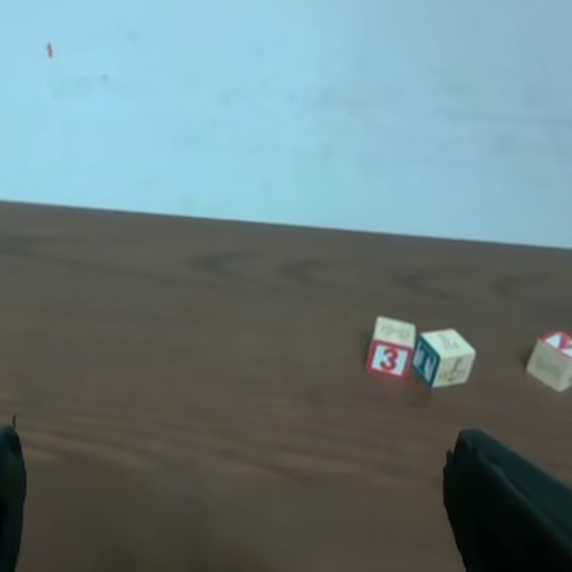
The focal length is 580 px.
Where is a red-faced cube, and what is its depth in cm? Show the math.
Location: (392, 343)
Edge pixels: (386, 372), (396, 320)
Apparent span = √((396 - 386)² + (372 - 320)²) = 53 px
True span ≈ 4.0 cm
Distance from the camera = focal length · true span / apparent span = 580 · 4.0 / 53 = 43.8 cm
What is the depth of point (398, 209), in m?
0.628
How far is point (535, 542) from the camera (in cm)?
6.9
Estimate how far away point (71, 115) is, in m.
0.593
